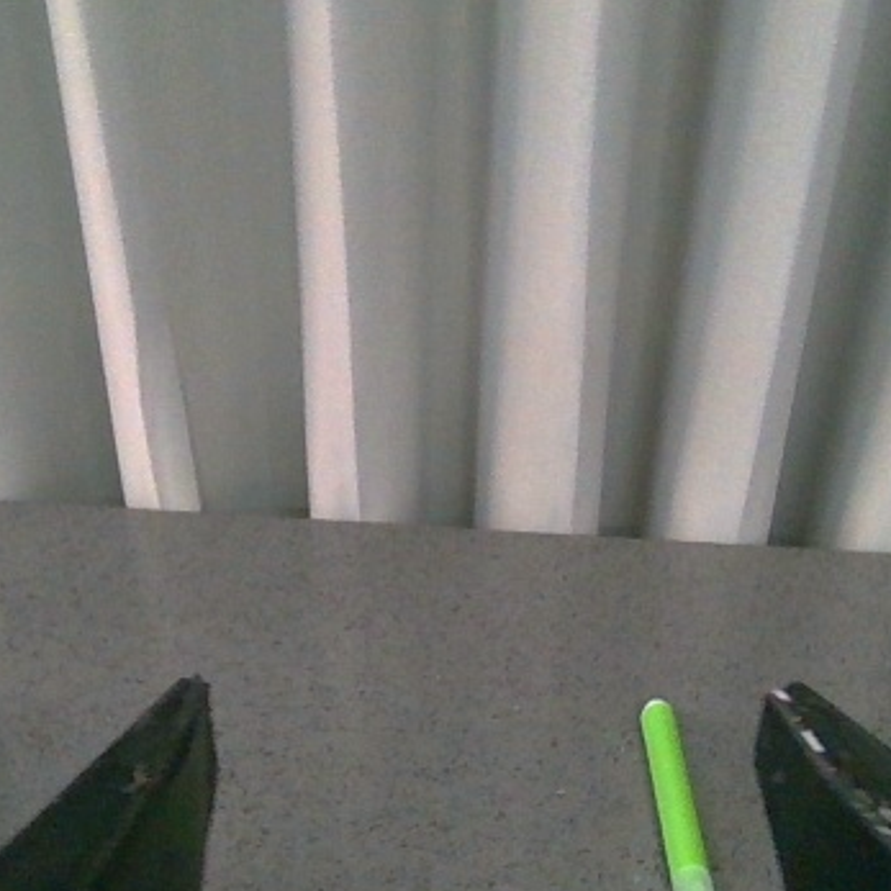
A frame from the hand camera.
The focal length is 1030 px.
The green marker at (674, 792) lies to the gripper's right.
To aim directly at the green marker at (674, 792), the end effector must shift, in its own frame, down.
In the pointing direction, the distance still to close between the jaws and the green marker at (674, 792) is 0.23 metres.
